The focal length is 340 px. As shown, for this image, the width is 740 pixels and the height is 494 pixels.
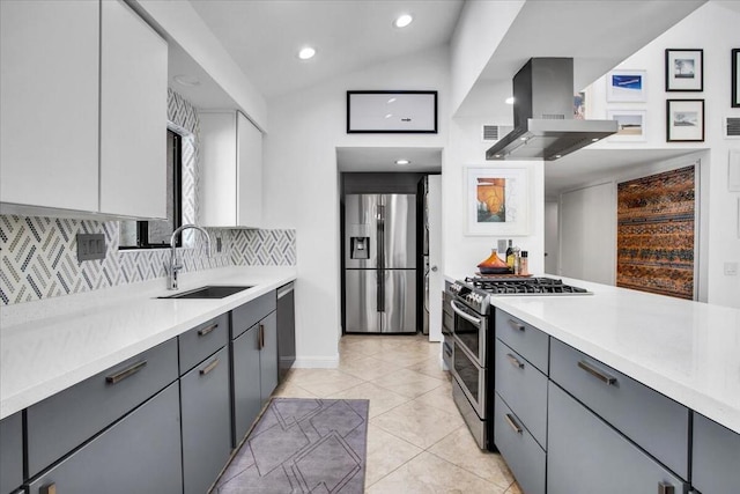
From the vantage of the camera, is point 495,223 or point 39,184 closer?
point 39,184

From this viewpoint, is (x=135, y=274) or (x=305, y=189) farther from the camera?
(x=305, y=189)

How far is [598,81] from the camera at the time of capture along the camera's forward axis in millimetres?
3260

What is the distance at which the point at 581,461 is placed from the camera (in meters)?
1.12

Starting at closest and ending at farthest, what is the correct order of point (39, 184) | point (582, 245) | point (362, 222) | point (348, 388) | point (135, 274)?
point (39, 184)
point (135, 274)
point (348, 388)
point (362, 222)
point (582, 245)

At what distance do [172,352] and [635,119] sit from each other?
411 centimetres

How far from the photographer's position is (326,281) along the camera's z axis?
334 centimetres

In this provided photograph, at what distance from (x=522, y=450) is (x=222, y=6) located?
2.83 m

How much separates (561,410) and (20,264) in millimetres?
2084

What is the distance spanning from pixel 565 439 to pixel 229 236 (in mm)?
3034

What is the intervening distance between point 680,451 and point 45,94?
6.26ft

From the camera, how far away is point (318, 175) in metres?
3.31

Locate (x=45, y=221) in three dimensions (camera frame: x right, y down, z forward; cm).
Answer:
(-133, -10, 142)

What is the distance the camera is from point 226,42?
7.64 ft

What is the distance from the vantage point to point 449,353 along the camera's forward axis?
298 centimetres

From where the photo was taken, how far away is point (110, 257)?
1.78 m

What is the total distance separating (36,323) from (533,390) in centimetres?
198

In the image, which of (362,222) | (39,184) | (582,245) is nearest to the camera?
(39,184)

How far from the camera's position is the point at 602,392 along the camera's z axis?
101cm

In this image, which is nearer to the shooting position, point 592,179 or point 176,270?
point 176,270

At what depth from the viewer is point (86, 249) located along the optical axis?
1.61m

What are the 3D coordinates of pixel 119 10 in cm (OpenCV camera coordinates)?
(-98, -92, 135)

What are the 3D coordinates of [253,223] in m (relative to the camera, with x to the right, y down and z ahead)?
(-1.03, -0.21, 3.06)
